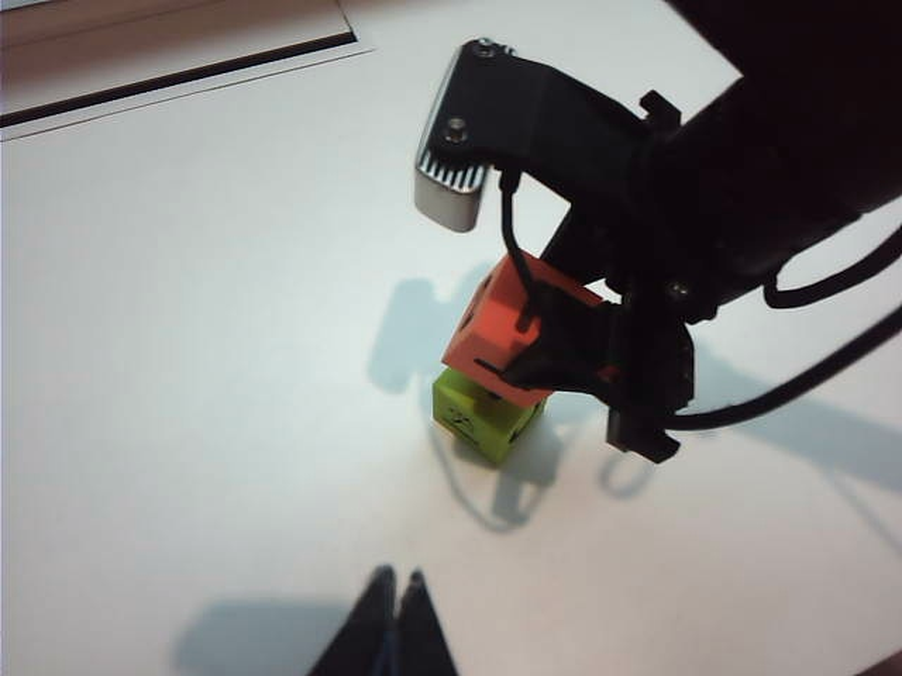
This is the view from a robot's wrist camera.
Prompt: how far is the green cube at (x=481, y=418) away from the gripper tips
Response: 10.0 in.

